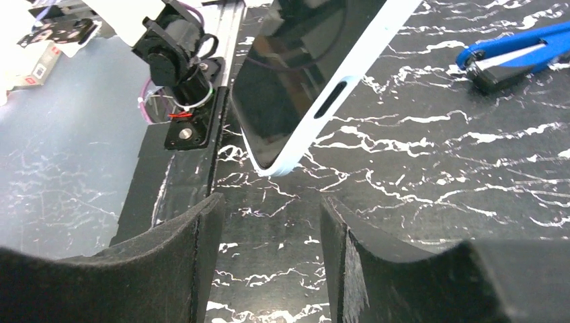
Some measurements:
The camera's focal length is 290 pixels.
Prompt: Would the hand remain short of the phone located at 321,40 following a 2 inches forward move along its axis? Return a boolean.
Response: false

Prompt: Does the phone located at 321,40 appear on the left or right relative to the tool tip?
Response: right

